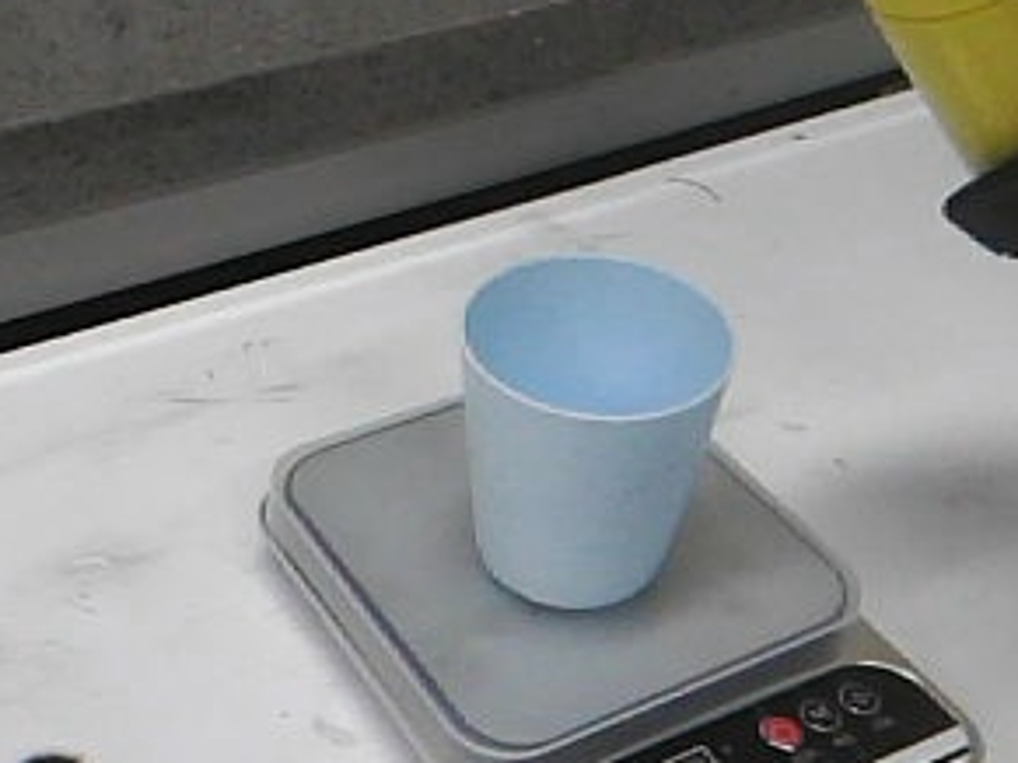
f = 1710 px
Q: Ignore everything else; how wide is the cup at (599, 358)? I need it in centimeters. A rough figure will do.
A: 7 cm
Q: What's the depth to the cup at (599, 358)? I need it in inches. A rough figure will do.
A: 20 in
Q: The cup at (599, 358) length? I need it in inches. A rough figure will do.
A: 4 in
